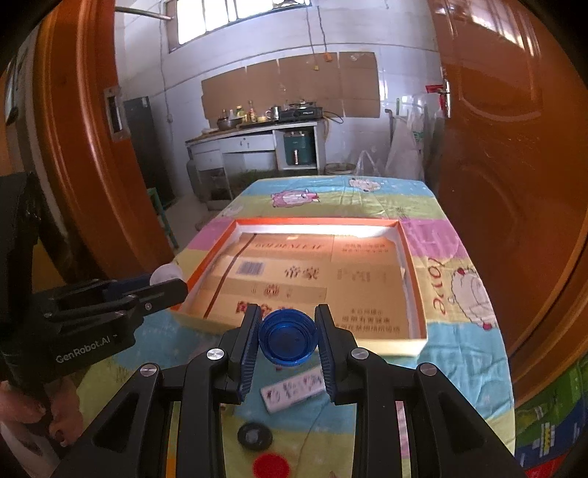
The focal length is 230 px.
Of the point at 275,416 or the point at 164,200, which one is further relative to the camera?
the point at 164,200

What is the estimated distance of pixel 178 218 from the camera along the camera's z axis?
7.211ft

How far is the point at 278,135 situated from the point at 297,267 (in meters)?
1.598

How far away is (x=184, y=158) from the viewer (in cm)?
242.2

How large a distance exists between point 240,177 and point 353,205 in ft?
5.954

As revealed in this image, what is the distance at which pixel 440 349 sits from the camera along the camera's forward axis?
0.192m

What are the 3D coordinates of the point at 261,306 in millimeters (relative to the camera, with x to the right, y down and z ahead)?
(-36, 69, 281)

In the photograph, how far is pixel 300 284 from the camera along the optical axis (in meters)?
0.299

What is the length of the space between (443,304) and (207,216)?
7.185 feet

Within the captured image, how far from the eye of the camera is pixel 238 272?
32.9 cm

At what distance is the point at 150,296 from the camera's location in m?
0.132

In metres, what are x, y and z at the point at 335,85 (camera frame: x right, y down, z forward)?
(0.409, -1.488, 1.611)

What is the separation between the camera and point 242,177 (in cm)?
209.3

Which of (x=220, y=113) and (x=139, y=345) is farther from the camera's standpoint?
(x=220, y=113)

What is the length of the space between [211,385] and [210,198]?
2336mm

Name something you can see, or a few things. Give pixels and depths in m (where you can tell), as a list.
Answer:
- patterned cloth (466, 353): 0.177 m
- black cap (254, 436): 0.146 m
- white printed card (293, 393): 0.179 m
- blue cap (287, 337): 0.114 m
- red cap (271, 466)

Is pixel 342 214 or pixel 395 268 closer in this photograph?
pixel 395 268

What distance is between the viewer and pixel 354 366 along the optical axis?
74 mm
